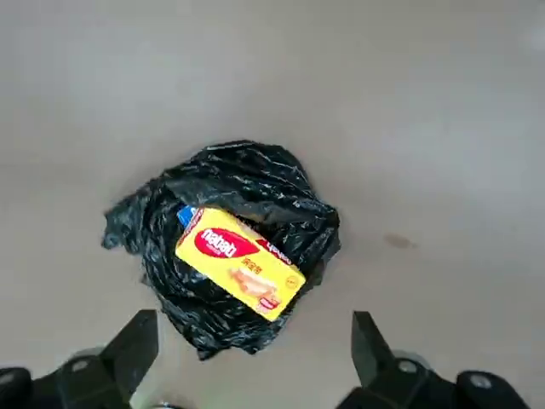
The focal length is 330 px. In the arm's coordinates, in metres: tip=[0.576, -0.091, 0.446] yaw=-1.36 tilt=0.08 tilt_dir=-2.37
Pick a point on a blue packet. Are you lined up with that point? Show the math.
Blue packet: at (185, 214)
Going straight down, the gripper lands at: (262, 201)
Offset right in the picture ≈ -0.127 m
Offset up in the picture ≈ -0.033 m
Picture right, in the arm's axes = (cos(yaw), sin(yaw)) = (cos(-1.36), sin(-1.36)) = (0.209, -0.978)
Picture up, in the arm's axes = (-sin(yaw), cos(yaw)) = (0.978, 0.209)
Move = offset right × picture right + offset up × picture up = -0.127 × (0.209, -0.978) + (-0.033) × (0.978, 0.209) = (-0.059, 0.117) m
Goal = tip + move = (0.576, -0.091) + (-0.059, 0.117) = (0.517, 0.026) m
Distance to move = √((-0.059)² + 0.117²) = 0.131 m
Lined up (within 0.02 m)? 0.131 ≥ 0.02, so no
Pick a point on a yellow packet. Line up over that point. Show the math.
Yellow packet: at (243, 265)
Going straight down, the gripper lands at: (262, 201)
Offset right in the picture ≈ -0.032 m
Offset up in the picture ≈ -0.113 m
Picture right, in the arm's axes = (cos(yaw), sin(yaw)) = (cos(-1.36), sin(-1.36)) = (0.209, -0.978)
Picture up, in the arm's axes = (-sin(yaw), cos(yaw)) = (0.978, 0.209)
Move = offset right × picture right + offset up × picture up = -0.032 × (0.209, -0.978) + (-0.113) × (0.978, 0.209) = (-0.117, 0.008) m
Goal = tip + move = (0.576, -0.091) + (-0.117, 0.008) = (0.459, -0.083) m
Distance to move = √((-0.117)² + 0.008²) = 0.117 m
Lined up already (within 0.02 m)? 0.117 ≥ 0.02, so no
